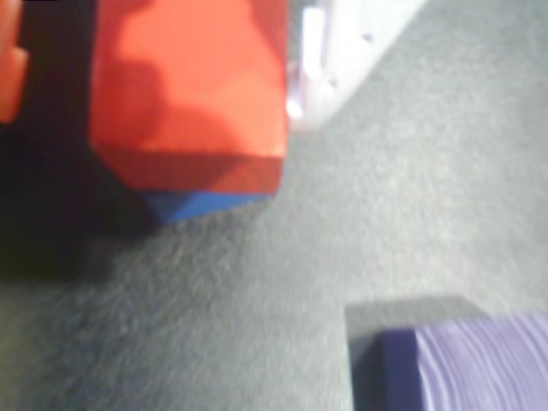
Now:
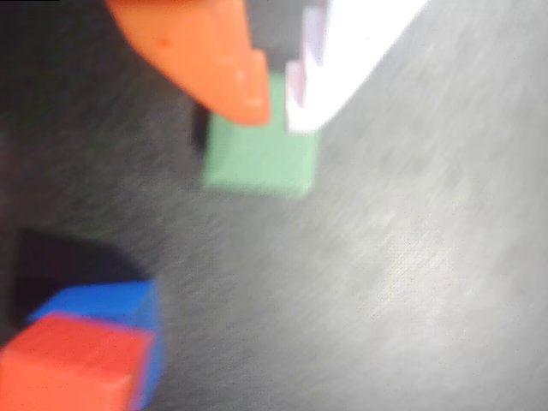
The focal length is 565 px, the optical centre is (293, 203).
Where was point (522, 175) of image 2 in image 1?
out of view
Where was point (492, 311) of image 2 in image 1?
out of view
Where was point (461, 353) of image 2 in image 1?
out of view
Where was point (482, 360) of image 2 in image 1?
out of view
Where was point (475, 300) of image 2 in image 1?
out of view
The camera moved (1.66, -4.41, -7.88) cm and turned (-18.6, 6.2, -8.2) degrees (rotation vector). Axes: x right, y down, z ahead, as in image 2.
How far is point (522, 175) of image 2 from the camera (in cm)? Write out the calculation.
Same point in image 1: out of view, so can't triangulate
Estimated depth ~ 13.2 cm
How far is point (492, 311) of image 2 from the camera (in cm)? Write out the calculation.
Same point in image 1: out of view, so can't triangulate
Estimated depth ~ 14.6 cm
